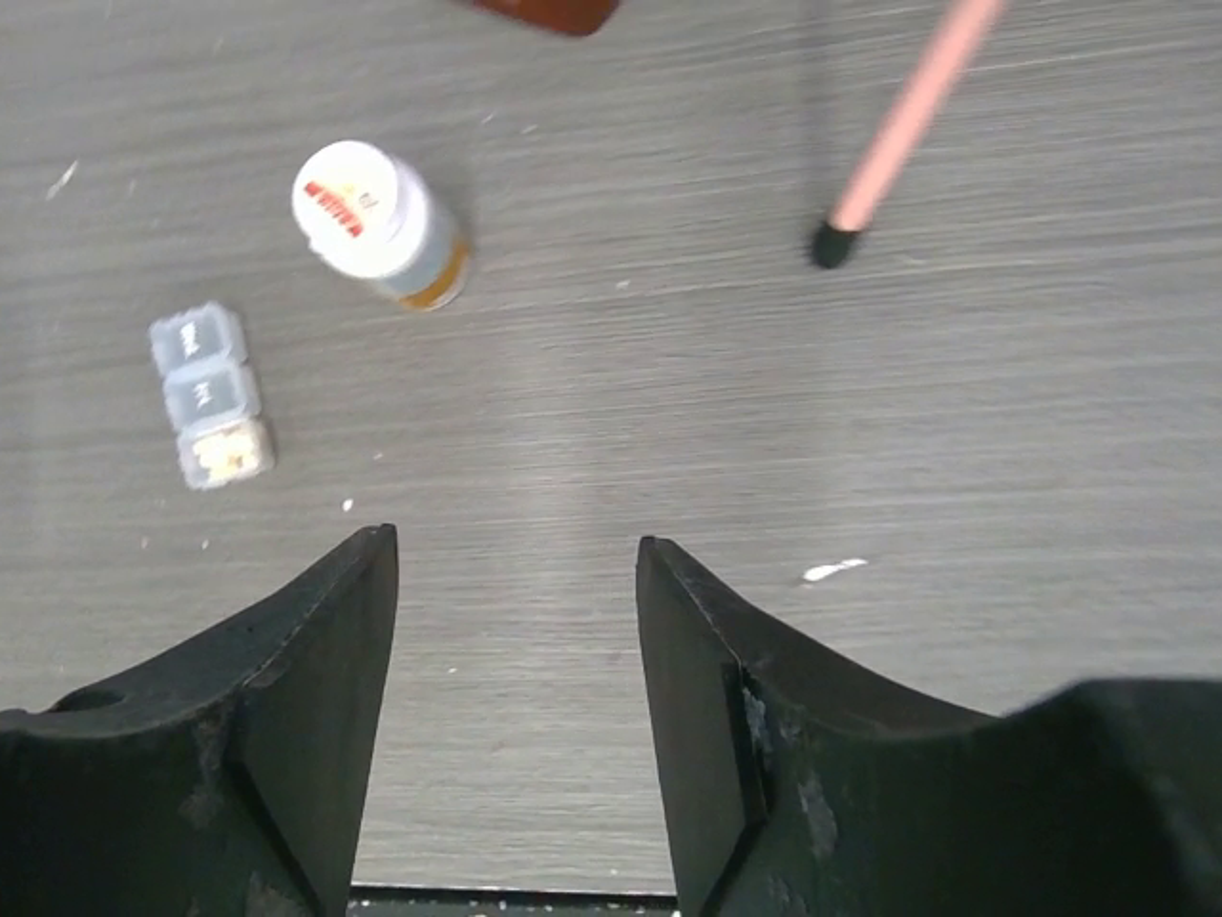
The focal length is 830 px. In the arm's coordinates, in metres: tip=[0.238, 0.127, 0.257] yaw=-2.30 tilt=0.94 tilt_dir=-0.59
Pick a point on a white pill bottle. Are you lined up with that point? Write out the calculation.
White pill bottle: pixel (382, 234)
Going straight down, the gripper lands at: (614, 522)
Error right in the image ≈ -0.080 m
Error up in the image ≈ 0.111 m
Image right, in the arm's axes = (cos(yaw), sin(yaw)) = (cos(-2.30), sin(-2.30)) = (-0.666, -0.746)
Image up, in the arm's axes = (-sin(yaw), cos(yaw)) = (0.746, -0.666)
Move = error right · image right + error up · image up = -0.080 · (-0.666, -0.746) + 0.111 · (0.746, -0.666) = (0.136, -0.014) m
Target = tip + move = (0.238, 0.127) + (0.136, -0.014) = (0.374, 0.113) m
Length of the move = √(0.136² + (-0.014)²) = 0.137 m
Lined up (within 0.02 m)? 0.137 ≥ 0.02, so no
